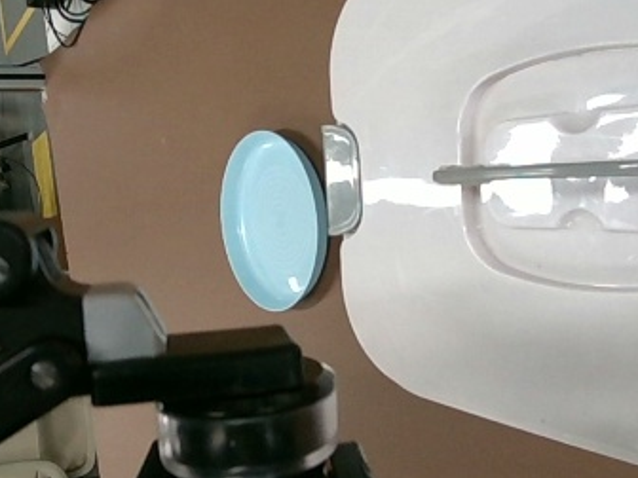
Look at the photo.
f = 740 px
what is distance of point x=344, y=264 to the camera
[mm] Reply in plain English.
Answer:
The depth of point x=344, y=264 is 428mm.
How far off is point x=300, y=374 from the silver-ringed cap at x=247, y=429, in mm? Reply in plain English.
Answer:
The silver-ringed cap at x=247, y=429 and point x=300, y=374 are 17mm apart.
Can you tell me whether the silver-ringed cap at x=247, y=429 or point x=477, y=459 is closer to the camera? Reply in plain English.
Answer:
Of point x=477, y=459 and the silver-ringed cap at x=247, y=429, the one nearer the lens is the silver-ringed cap at x=247, y=429.
how far away is point x=234, y=90 from point x=240, y=423
[mm] Reply in plain English.
Answer:
Point x=234, y=90 lies at a distance from point x=240, y=423 of about 706mm.
